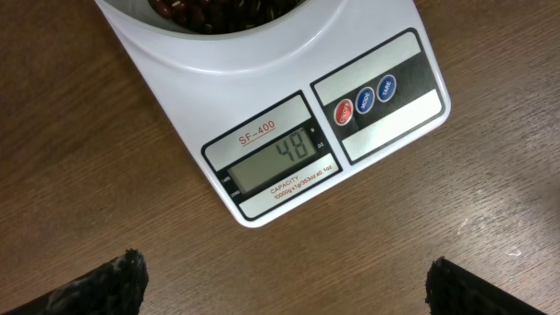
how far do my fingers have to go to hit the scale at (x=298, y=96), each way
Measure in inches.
0.2 in right, then 1.3 in up, then 4.0 in forward
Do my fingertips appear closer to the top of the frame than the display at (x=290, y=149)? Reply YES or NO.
NO
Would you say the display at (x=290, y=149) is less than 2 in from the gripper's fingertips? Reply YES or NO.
NO
